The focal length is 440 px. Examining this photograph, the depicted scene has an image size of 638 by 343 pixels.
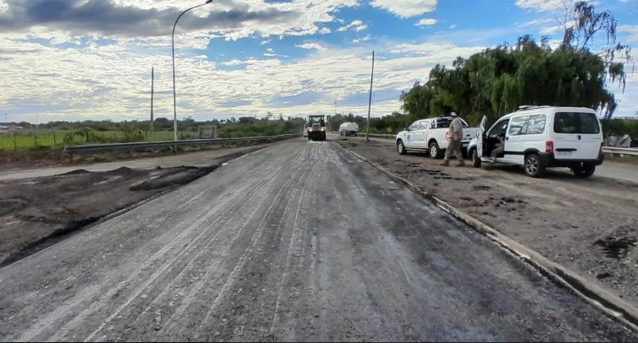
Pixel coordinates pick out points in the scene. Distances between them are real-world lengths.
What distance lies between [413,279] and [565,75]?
80.3ft

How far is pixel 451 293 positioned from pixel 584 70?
2551 cm

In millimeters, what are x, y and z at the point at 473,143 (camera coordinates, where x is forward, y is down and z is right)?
(16203, -1039, 5691)

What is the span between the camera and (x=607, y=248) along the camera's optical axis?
19.4 ft

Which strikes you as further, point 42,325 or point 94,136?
point 94,136

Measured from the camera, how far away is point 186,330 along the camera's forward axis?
12.0 feet

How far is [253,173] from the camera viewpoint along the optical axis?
583 inches

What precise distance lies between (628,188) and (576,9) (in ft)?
78.2

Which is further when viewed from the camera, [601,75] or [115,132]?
[115,132]

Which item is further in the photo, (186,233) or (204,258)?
(186,233)

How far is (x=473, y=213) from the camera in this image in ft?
26.7

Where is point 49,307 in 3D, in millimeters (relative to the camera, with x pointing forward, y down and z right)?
(4156, 1287, -2548)

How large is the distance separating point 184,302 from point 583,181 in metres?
11.9

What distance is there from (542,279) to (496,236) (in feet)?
5.70

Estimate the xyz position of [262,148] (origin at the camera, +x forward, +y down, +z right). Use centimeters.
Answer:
(3353, -179, -433)

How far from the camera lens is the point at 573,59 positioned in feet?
83.5

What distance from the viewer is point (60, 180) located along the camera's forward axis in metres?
12.5

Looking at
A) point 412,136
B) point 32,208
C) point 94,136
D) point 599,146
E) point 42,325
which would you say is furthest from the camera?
point 94,136

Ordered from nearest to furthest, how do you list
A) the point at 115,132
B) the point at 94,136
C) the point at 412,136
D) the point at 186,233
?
the point at 186,233
the point at 412,136
the point at 94,136
the point at 115,132

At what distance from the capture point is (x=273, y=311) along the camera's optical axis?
400cm

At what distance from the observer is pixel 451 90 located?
3697 cm

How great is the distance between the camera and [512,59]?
1113 inches

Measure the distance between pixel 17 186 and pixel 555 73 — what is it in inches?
1015
